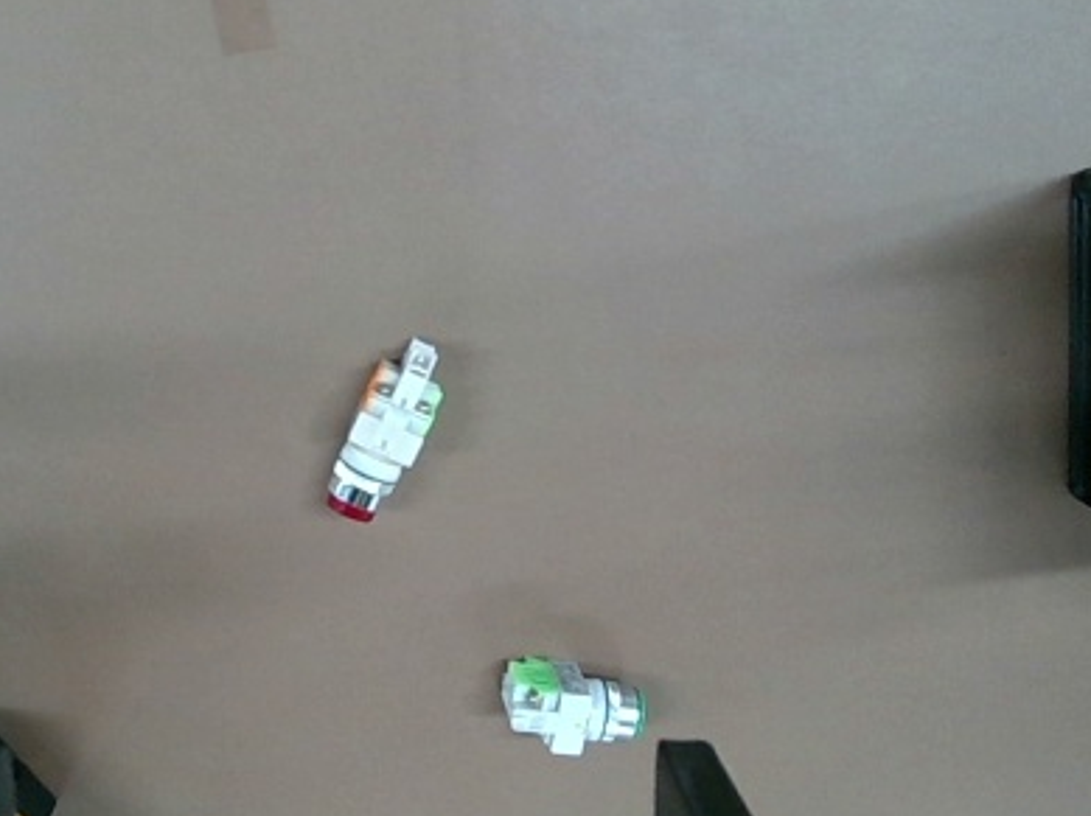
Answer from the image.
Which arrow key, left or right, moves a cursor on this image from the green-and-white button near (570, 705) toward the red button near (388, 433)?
Left.
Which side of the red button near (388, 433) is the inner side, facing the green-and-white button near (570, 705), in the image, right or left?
Right.
